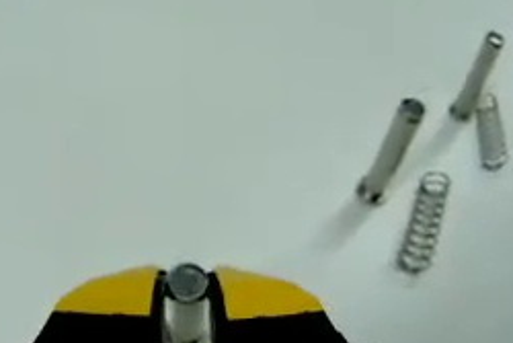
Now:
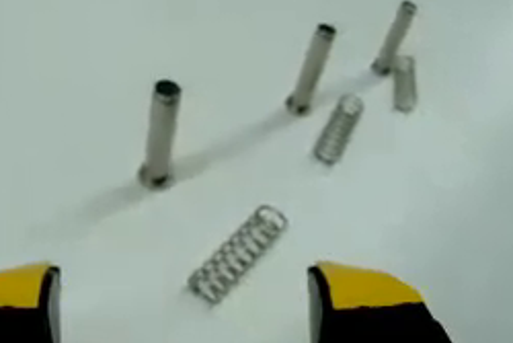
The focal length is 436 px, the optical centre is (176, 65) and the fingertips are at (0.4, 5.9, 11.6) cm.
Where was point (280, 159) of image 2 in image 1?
[357, 277]
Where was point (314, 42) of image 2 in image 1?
[397, 124]
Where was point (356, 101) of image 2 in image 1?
[439, 177]
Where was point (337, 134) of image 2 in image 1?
[424, 226]
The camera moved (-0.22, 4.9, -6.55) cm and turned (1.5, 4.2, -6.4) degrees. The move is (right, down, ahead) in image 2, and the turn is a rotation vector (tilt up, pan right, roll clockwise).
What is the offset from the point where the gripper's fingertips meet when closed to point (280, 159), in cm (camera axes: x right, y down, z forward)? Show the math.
Match in image 1: (357, 277)
Lens distortion: too large to triangulate
Estimated depth ≈ 22.4 cm
Right of the camera ≈ 5.5 cm
Down from the camera ≈ 5.0 cm
Offset = (right, down, depth) − fingertips = (5.5, 5.0, 22.4) − (0.4, 5.9, 11.6) = (5.1, -0.9, 10.8) cm
Between the fingers? no
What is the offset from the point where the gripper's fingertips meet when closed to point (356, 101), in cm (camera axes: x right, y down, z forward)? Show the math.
Match in image 1: (439, 177)
Lens distortion: too large to triangulate
Estimated depth ≈ 24.9 cm
Right of the camera ≈ 10.9 cm
Down from the camera ≈ 2.2 cm
Offset = (right, down, depth) − fingertips = (10.9, 2.2, 24.9) − (0.4, 5.9, 11.6) = (10.5, -3.7, 13.3) cm
Between the fingers? no
